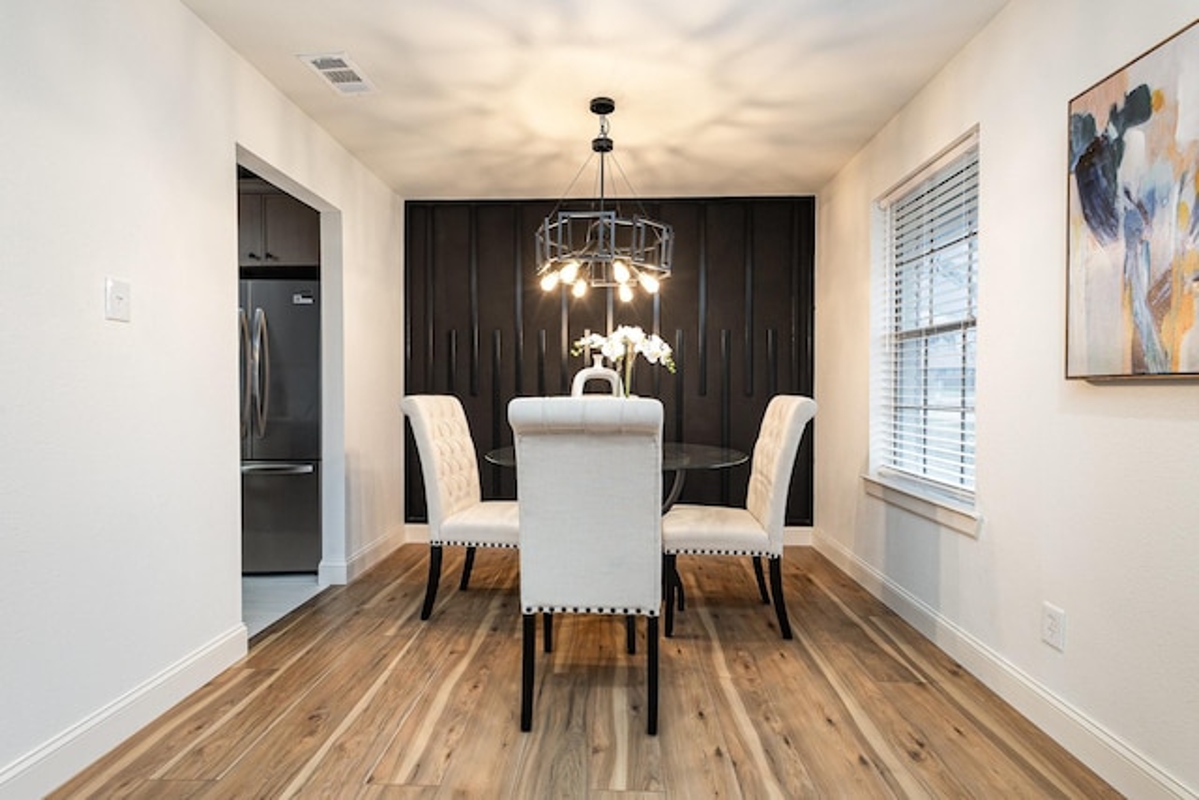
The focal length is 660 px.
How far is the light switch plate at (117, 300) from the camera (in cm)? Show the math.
Endpoints: (118, 278), (118, 322)
True size ≈ 13.1 cm
Size in pixels = 322 - 278 = 44 px
Distance from the camera = focal length · true size / size in pixels = 660 · 13.1 / 44 = 196.5 cm
